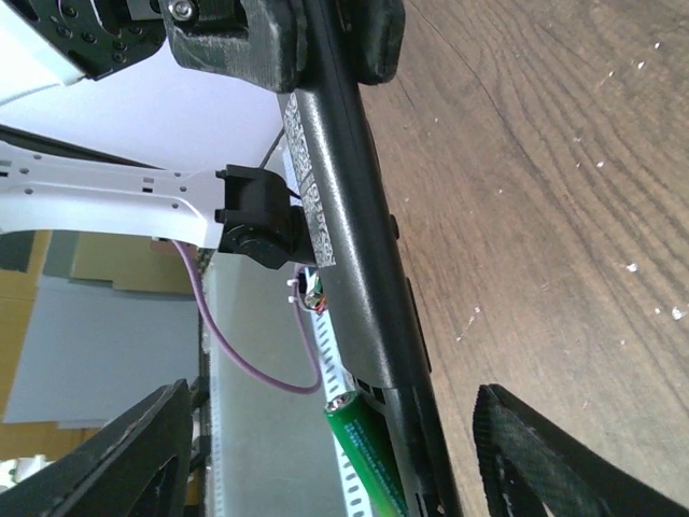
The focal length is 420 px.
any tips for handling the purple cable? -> Move it gently, don't yank or snag it.
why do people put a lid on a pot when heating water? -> The lid traps heat and steam, so the water boils sooner.
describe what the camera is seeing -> A wrist camera view shows dark gripper fingers at the bottom corners, a black tubular device with a green cell beside it, a white robot arm link, a purple cable and a wood-grain surface with white specks.
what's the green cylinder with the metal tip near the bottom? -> It looks like a cylindrical battery cell.
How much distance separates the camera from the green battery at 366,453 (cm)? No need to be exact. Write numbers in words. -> ten centimetres
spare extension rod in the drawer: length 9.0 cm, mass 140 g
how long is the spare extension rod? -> 9.0 cm
